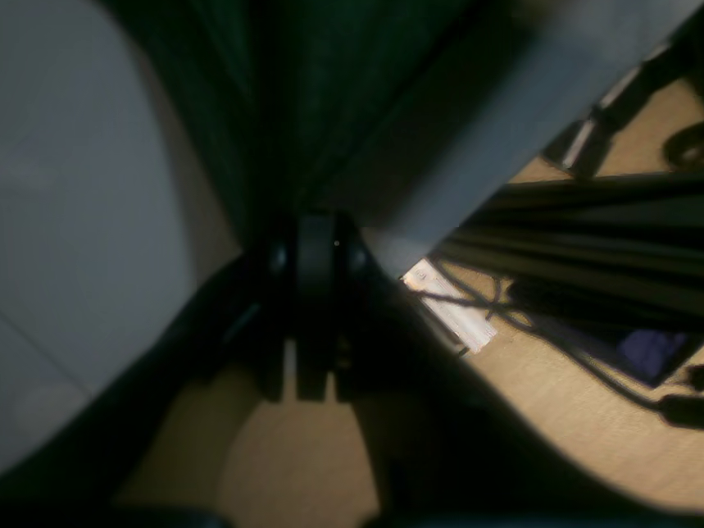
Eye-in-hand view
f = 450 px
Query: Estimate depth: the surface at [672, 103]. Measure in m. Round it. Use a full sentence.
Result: The range from the camera to the surface at [672, 103] is 0.97 m.
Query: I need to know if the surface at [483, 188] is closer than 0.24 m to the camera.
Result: yes
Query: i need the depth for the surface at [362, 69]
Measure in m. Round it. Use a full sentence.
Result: Along the camera's viewing axis, the surface at [362, 69] is 0.14 m out.
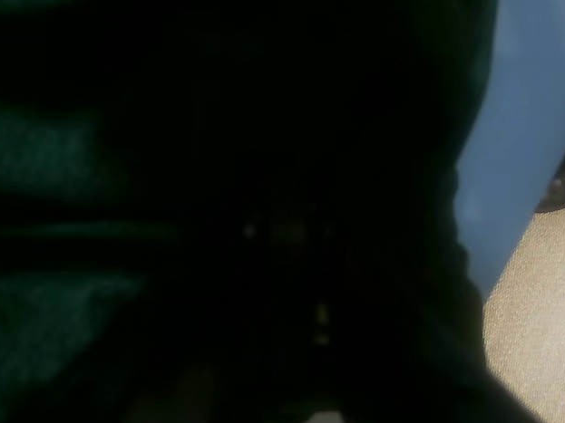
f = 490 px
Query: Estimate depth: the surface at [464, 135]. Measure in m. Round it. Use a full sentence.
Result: The range from the camera to the surface at [464, 135] is 0.16 m.
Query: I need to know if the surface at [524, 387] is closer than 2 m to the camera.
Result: yes
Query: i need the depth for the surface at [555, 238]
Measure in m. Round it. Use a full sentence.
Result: Along the camera's viewing axis, the surface at [555, 238] is 1.07 m out.
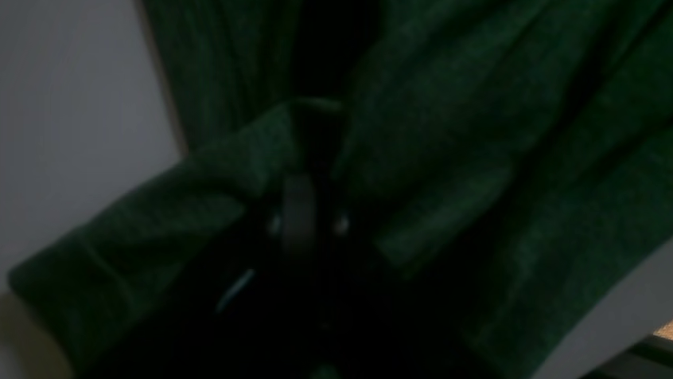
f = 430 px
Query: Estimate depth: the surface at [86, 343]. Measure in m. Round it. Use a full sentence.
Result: The range from the camera to the surface at [86, 343] is 0.09 m.
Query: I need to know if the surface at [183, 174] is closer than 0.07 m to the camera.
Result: no
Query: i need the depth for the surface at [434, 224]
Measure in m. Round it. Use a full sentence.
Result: Along the camera's viewing axis, the surface at [434, 224] is 0.10 m out.
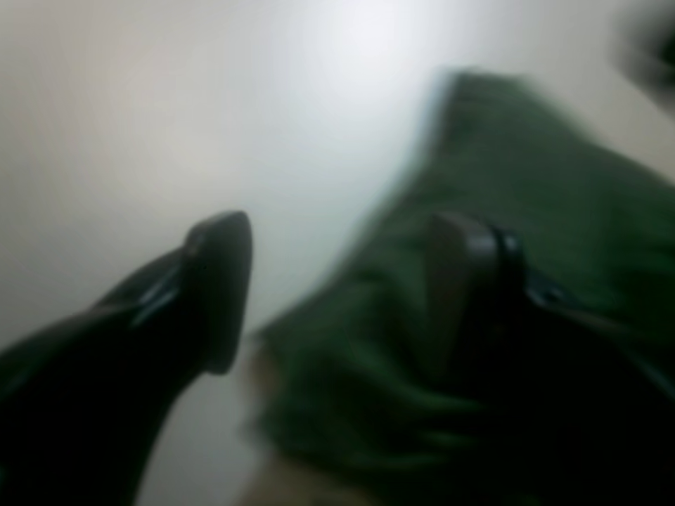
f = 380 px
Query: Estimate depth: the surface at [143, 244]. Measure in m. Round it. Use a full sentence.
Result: The range from the camera to the surface at [143, 244] is 0.20 m.
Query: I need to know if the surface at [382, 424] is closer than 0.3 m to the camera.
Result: yes
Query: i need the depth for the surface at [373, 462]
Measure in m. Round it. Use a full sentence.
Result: Along the camera's viewing axis, the surface at [373, 462] is 0.17 m out.
